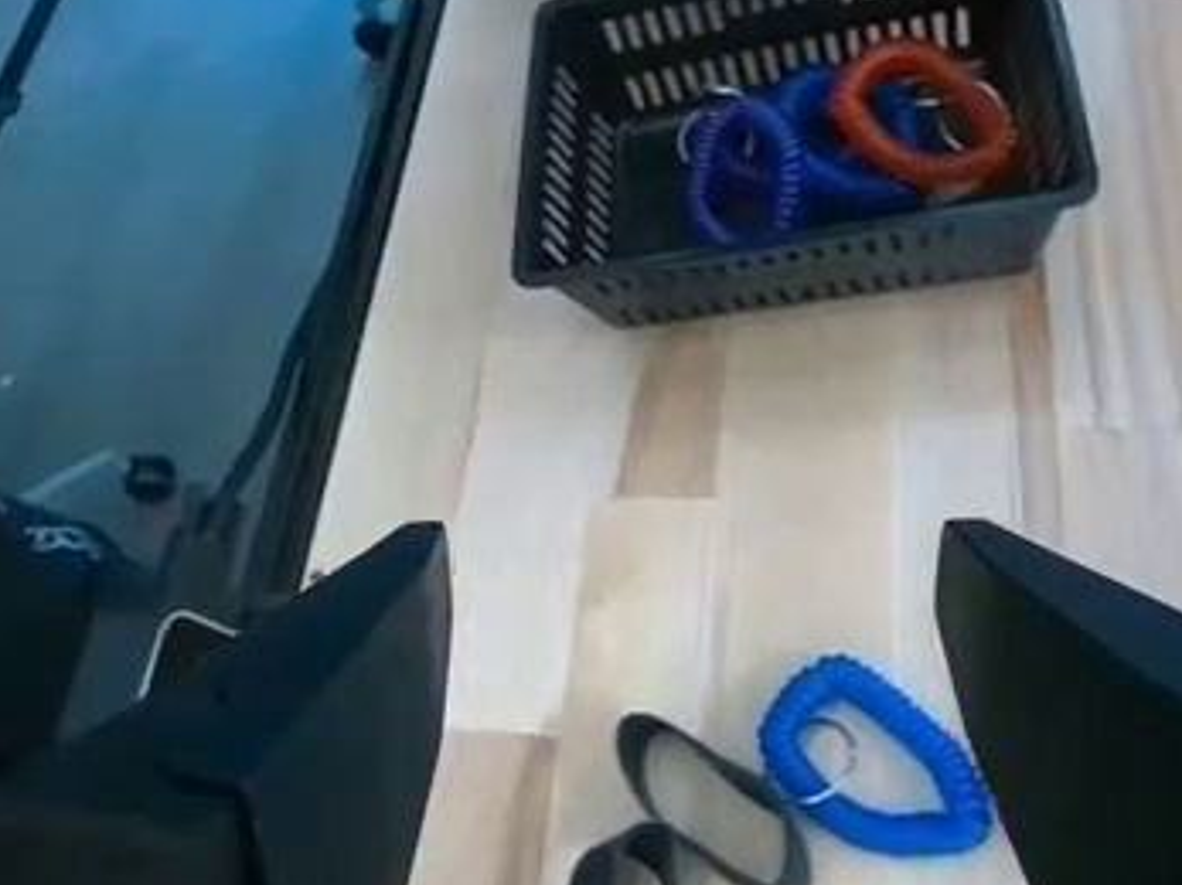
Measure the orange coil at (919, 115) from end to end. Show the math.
Physical size ≈ 5.6 cm
Edges: (858, 54), (986, 182)
Apparent size = √((986 - 858)² + (182 - 54)²) = 181 px
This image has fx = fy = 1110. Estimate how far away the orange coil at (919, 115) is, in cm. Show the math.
Distance = focal length × physical size / apparent size = 1110 × 5.6 / 181 = 34.3 cm
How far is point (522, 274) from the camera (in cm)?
31.4
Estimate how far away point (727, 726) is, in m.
0.290
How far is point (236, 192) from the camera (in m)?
1.761
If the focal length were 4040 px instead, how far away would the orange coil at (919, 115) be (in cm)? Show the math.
Distance = focal length × physical size / apparent size = 4040 × 5.6 / 181 = 125.0 cm
